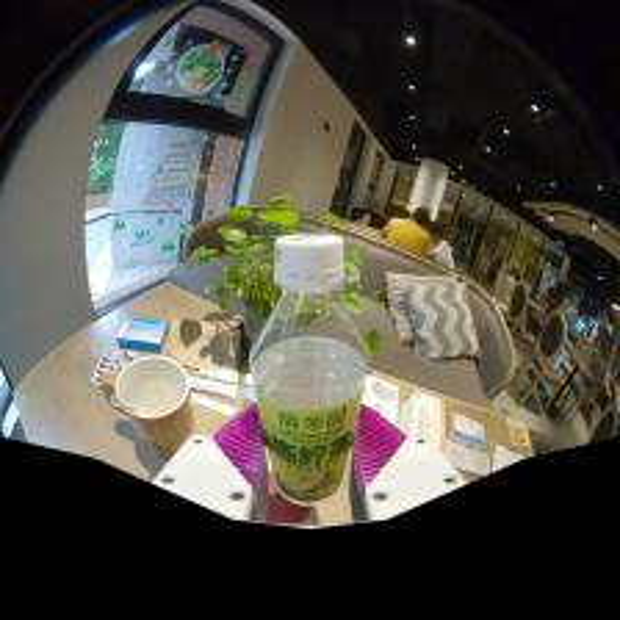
Q1. For this image, is pixel <372, 167> less than 2 metres away from the camera?
A1. No

Q2. Depth to pixel <358, 195>, please. A rough figure will do.
A2. Around 4.4 metres

Q3. From pixel <239, 150>, how far is pixel <305, 137>? A rough figure will do.
A3. Around 0.8 metres

Q4. Pick the nearer of pixel <117, 283> and pixel <239, 150>.
A4. Pixel <117, 283>

